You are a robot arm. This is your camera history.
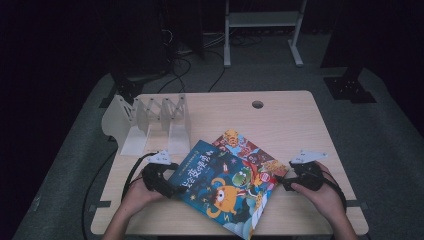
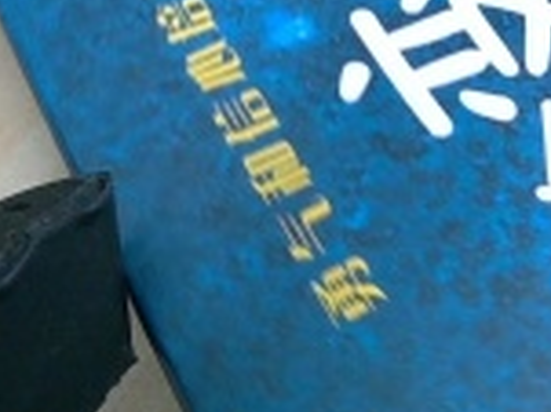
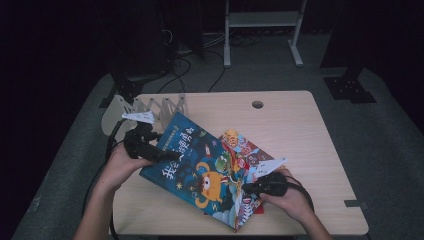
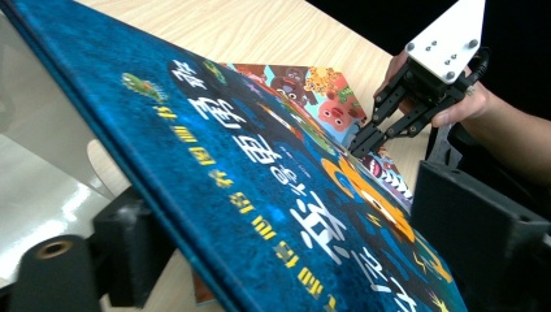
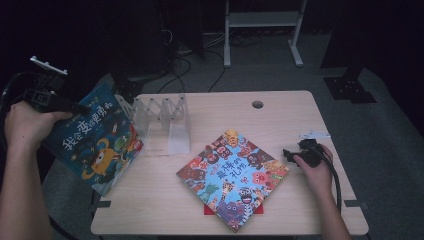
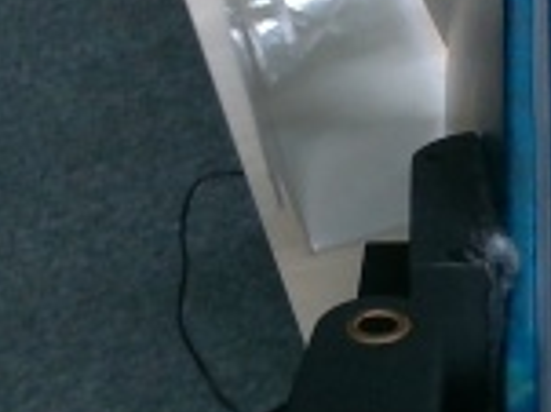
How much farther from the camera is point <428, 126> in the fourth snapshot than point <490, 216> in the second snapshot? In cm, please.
37.5
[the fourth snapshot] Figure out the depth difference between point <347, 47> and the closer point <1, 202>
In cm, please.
30.3
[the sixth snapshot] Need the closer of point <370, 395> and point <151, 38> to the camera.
point <370, 395>
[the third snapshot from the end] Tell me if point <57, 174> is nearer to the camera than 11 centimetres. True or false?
false
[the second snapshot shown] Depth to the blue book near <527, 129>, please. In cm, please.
10.4
